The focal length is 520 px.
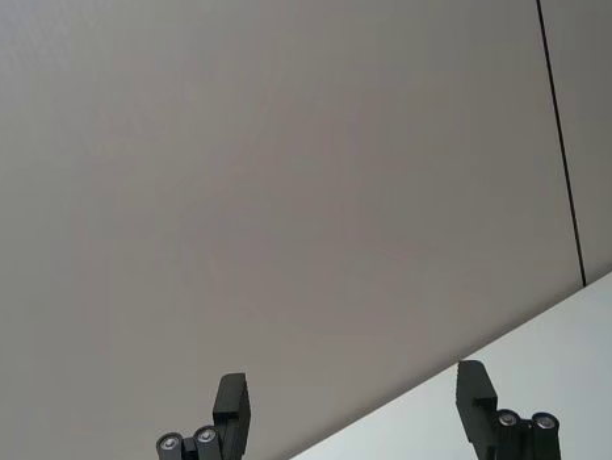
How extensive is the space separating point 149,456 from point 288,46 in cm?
32.7

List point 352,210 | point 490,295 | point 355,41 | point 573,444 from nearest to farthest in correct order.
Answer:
point 573,444 < point 355,41 < point 352,210 < point 490,295

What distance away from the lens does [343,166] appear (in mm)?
418

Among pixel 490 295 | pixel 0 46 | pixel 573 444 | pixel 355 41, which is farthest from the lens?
pixel 490 295

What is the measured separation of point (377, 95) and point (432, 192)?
10.3 cm

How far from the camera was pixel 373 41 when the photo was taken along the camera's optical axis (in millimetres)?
408

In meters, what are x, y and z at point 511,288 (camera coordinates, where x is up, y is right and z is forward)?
(-0.060, 0.212, 0.527)

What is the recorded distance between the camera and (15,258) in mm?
334

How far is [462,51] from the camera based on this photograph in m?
0.45

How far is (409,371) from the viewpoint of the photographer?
1.605 feet

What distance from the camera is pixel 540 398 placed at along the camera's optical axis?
371mm

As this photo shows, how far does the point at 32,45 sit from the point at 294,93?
0.574 feet

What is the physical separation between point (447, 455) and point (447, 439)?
0.045ft

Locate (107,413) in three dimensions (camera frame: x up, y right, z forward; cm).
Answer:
(-13.2, -14.4, 37.9)

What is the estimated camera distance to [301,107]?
1.289 ft

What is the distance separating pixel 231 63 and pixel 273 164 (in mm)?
79

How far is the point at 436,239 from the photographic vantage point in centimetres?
47.4

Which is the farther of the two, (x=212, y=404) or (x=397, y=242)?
(x=397, y=242)

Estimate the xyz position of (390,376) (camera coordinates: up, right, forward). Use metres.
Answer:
(-0.136, 0.079, 0.481)

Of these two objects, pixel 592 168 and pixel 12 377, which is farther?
pixel 592 168

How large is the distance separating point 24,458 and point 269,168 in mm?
265

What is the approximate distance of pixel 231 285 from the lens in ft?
1.31

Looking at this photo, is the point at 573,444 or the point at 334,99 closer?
the point at 573,444
